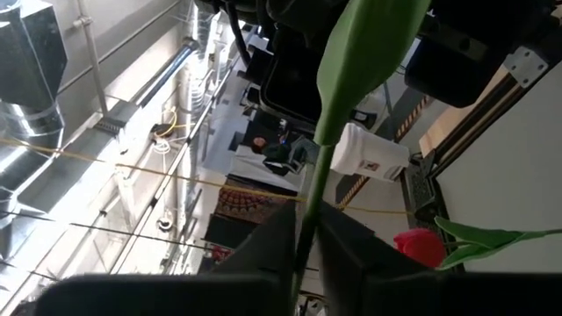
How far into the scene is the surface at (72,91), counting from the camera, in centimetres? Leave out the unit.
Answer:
317.5
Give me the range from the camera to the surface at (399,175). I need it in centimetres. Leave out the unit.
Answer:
256.5
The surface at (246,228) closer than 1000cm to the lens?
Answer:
yes
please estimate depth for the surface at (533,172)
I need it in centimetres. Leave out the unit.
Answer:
47.5
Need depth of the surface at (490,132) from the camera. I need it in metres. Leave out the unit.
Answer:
0.585
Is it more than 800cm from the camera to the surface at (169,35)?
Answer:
no
